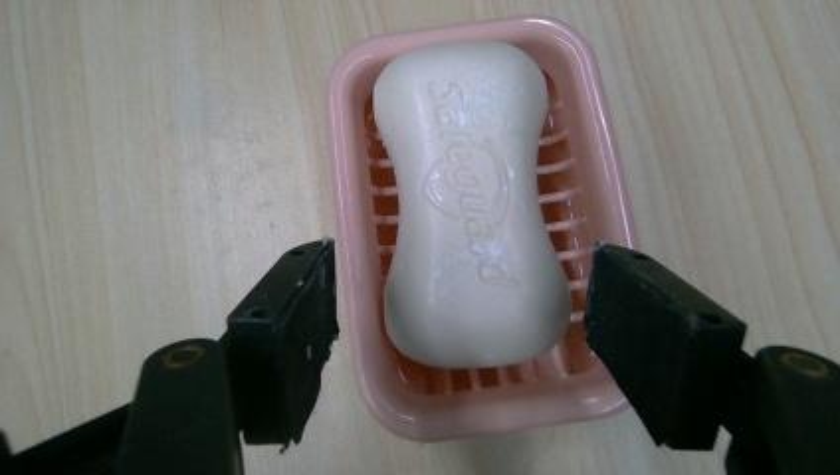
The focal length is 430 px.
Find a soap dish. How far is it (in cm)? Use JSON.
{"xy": [432, 402], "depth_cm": 12.2}
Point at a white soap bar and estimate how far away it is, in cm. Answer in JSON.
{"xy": [476, 287], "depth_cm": 10.8}
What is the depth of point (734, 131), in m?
0.161
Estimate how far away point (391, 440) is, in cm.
14.8
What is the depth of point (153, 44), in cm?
17.5
